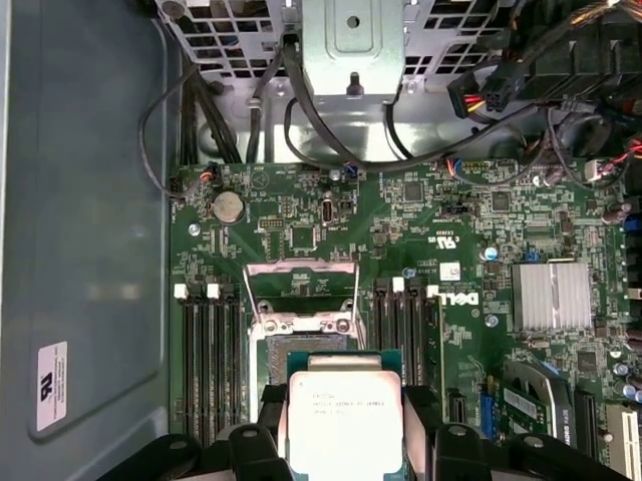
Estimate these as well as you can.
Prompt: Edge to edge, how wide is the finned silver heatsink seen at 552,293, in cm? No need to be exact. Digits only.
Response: 5

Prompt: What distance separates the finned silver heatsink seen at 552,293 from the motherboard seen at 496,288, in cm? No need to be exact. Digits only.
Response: 3

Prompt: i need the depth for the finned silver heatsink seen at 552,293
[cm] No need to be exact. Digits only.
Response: 25

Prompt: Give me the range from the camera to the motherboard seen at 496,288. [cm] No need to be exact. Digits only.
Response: 26

